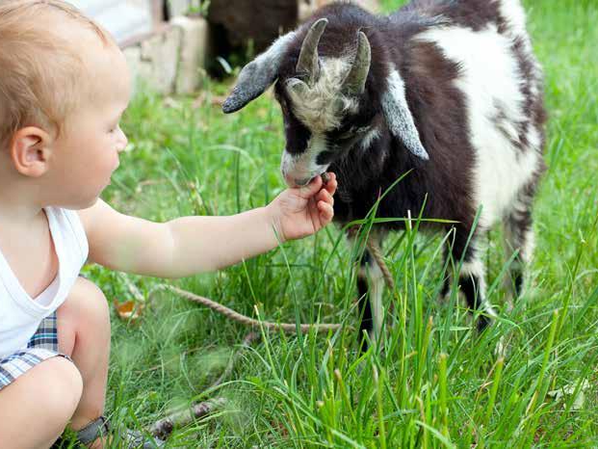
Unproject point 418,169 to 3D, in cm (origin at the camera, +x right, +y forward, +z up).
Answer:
(32, 242, 15)

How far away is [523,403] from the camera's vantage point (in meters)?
1.78

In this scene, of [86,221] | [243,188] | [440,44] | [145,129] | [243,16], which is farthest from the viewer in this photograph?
[243,16]

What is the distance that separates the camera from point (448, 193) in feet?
8.17

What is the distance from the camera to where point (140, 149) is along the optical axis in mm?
4128

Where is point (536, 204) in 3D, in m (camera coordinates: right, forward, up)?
(0.89, 3.37, 0.07)

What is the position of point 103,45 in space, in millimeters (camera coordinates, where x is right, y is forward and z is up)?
(-393, 1835, 359)

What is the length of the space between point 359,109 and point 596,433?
3.08 ft

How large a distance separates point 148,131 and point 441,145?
2155mm

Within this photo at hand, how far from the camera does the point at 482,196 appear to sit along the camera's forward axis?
2.65m

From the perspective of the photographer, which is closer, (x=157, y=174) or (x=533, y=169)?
(x=533, y=169)

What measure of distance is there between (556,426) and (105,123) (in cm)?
113

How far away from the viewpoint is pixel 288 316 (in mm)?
2721

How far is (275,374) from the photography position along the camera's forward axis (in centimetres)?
195

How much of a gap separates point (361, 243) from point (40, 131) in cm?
92

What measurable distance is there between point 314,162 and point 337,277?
0.62 meters

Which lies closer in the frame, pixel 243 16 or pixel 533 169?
pixel 533 169

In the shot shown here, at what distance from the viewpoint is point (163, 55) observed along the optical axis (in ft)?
16.8

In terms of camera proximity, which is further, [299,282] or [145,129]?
[145,129]

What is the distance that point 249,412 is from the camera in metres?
2.21

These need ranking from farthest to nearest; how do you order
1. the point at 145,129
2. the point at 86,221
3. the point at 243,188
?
the point at 145,129, the point at 243,188, the point at 86,221

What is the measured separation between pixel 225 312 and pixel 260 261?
0.19m

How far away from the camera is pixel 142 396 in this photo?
7.56 feet
